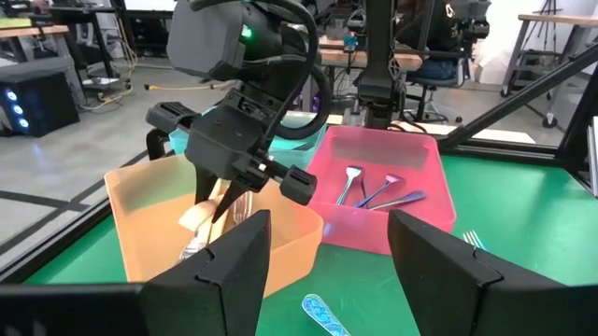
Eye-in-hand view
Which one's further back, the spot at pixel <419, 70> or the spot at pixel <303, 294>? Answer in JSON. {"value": "spot at pixel <419, 70>"}
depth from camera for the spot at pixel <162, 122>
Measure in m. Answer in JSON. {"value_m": 0.282}
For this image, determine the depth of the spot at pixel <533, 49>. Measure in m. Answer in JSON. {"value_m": 3.700}
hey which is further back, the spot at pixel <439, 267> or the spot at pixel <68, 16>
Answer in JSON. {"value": "spot at pixel <68, 16>"}
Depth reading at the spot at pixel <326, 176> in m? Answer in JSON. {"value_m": 0.523}
